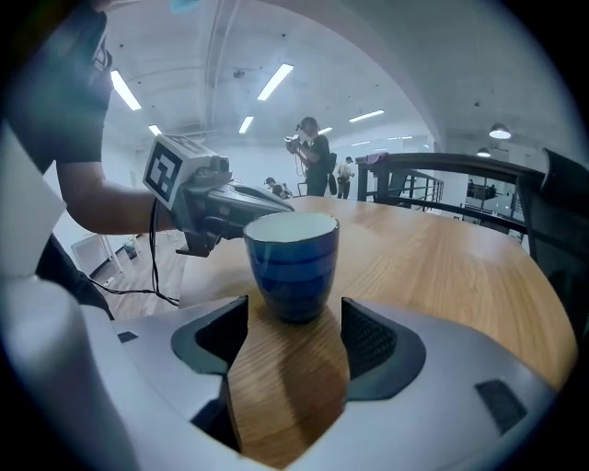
the point at (353, 227) → the cup seen at (291, 267) length (centimetres):
31.9
depth of the point at (288, 250) (centimetres):
9.3
the cup seen at (291, 267) depth value (centimetres):
9.7
the point at (351, 253) or the point at (233, 196) in front:
point at (233, 196)
farther from camera (the point at (353, 227) vs the point at (340, 282)):
point at (353, 227)
Euclidean the point at (407, 265)–the point at (340, 282) (centimetres):
12.5
Euclidean distance the point at (233, 196) to the point at (288, 250) (centimetres):
9.9
front-most of the point at (407, 265), the point at (416, 242):
point at (407, 265)
